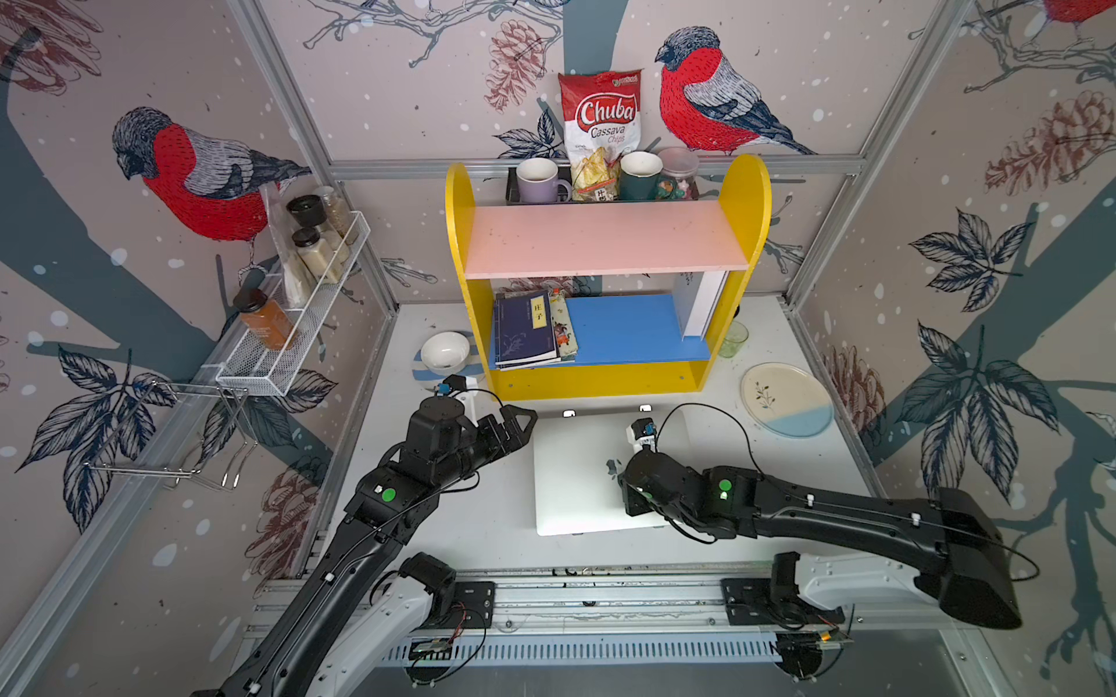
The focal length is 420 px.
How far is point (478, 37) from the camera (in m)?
0.783
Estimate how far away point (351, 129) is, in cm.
89.3
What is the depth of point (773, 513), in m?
0.501
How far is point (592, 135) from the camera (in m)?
0.806
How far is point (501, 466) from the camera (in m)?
0.916
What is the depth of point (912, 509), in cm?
44.8
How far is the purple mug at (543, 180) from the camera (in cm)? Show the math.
Actual size ~ 10.1 cm
Edges: (517, 180), (569, 180)
Apparent size = 569 - 517 = 52 px
Distance from the camera = focal length * actual size / apparent size = 420 * 10.1 / 52 = 81.6 cm
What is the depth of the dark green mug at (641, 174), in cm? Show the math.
Actual size ~ 10.5 cm
Edges: (641, 148), (641, 200)
Apparent size = 200 - 148 = 52 px
Distance from the camera = focal length * actual size / apparent size = 420 * 10.5 / 52 = 84.8 cm
